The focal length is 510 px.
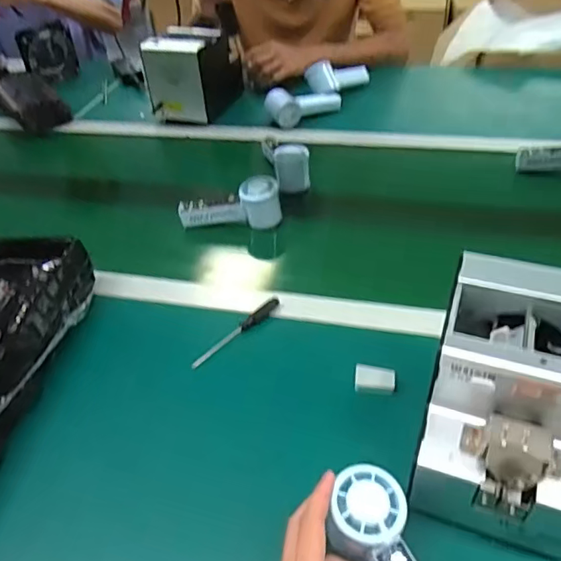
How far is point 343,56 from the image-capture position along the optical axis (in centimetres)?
122.1

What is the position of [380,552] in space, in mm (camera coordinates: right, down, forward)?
(74, 200, 371)

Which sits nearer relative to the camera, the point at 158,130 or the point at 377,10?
the point at 158,130

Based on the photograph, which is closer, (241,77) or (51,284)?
(51,284)

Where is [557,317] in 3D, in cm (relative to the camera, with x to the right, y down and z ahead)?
(23.2, 3.1, 42.4)

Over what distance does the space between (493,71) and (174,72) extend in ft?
2.414

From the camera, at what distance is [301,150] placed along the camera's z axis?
81.7 centimetres

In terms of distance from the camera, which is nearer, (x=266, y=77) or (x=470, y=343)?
(x=470, y=343)

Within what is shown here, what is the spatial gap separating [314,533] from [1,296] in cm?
45.3

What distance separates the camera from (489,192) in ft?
3.152

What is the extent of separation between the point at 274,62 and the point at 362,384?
2.853 ft

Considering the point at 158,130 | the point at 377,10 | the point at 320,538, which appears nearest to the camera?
the point at 320,538

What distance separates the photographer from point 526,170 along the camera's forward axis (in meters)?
0.823

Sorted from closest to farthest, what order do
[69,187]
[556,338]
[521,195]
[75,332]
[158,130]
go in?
1. [556,338]
2. [75,332]
3. [521,195]
4. [158,130]
5. [69,187]

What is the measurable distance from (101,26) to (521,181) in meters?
1.254

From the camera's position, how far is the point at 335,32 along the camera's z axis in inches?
50.80

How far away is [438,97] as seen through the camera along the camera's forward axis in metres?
1.163

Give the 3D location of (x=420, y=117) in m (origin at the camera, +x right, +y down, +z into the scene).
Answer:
(0.308, -0.360, 1.115)

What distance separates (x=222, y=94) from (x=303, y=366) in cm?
68.9

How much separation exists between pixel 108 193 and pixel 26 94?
50.6cm

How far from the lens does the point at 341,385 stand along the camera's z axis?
2.055 ft

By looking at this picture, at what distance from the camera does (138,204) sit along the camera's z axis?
1856 mm

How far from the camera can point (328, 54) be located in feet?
3.944
